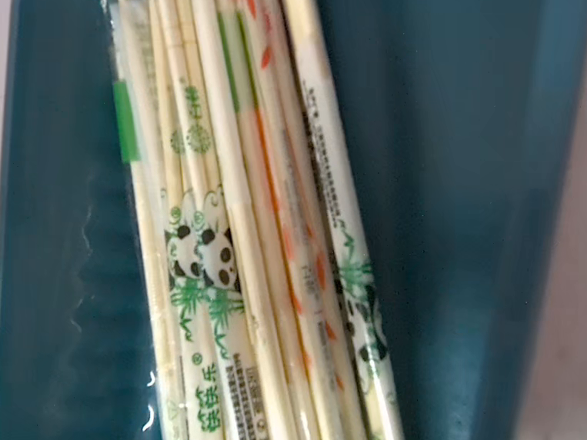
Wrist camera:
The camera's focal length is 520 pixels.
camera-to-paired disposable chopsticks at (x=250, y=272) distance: 15 cm
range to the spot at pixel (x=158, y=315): 17 cm
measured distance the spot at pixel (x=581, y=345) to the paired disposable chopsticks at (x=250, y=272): 8 cm
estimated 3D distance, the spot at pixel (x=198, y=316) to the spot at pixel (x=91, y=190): 7 cm
